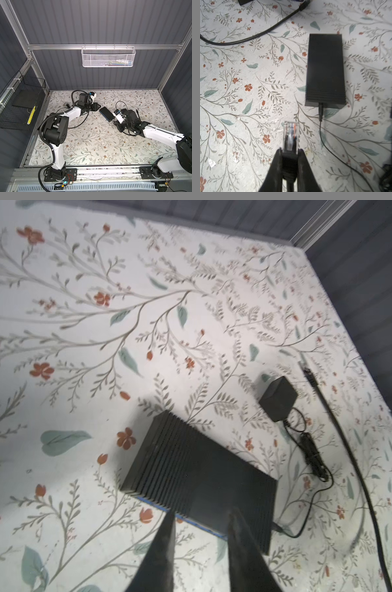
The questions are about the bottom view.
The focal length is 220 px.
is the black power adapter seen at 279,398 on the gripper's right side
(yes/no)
Yes.

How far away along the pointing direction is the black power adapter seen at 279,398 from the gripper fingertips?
About 7.3 in.

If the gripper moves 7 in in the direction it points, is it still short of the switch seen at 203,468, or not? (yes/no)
No.

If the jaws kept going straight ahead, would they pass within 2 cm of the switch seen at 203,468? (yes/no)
No.

